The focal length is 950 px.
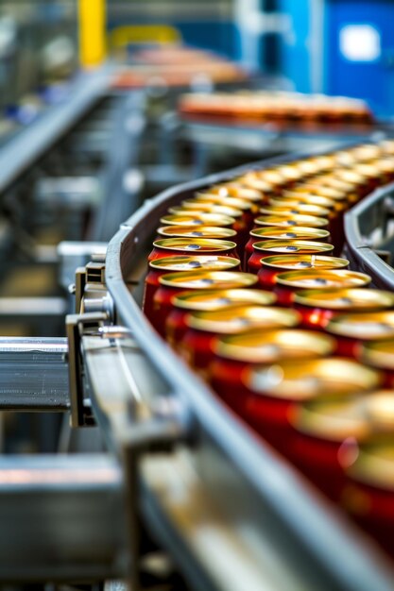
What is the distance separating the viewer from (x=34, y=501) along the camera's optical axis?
1.19 meters

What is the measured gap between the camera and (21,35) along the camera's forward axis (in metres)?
10.9

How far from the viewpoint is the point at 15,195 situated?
545cm

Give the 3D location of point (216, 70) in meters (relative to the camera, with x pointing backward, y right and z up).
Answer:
(-10.69, 0.22, 2.54)

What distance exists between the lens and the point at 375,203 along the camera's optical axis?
102 inches

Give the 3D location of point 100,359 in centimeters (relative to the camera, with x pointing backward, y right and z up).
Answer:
(-142, -14, -10)

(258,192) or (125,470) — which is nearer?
(125,470)

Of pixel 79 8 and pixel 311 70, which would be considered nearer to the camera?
pixel 311 70

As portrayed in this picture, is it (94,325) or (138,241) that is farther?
(138,241)

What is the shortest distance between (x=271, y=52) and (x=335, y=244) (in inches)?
649

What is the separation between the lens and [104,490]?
119 centimetres

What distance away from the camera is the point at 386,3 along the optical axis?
7.89m

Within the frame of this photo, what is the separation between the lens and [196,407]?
103 centimetres

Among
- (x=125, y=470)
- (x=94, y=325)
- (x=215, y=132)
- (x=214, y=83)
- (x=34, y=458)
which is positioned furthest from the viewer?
(x=214, y=83)

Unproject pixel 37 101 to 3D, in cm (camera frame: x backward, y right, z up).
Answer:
(-1044, -175, 213)

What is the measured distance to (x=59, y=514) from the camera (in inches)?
47.0

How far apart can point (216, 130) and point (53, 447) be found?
7.03ft

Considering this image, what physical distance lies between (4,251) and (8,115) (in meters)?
3.49

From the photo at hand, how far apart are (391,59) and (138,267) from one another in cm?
602

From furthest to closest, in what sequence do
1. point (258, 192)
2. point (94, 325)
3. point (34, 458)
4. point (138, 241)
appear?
point (258, 192)
point (138, 241)
point (94, 325)
point (34, 458)

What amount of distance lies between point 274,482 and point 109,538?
16.0 inches

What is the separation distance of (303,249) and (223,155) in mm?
4376

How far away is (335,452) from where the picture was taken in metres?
0.91
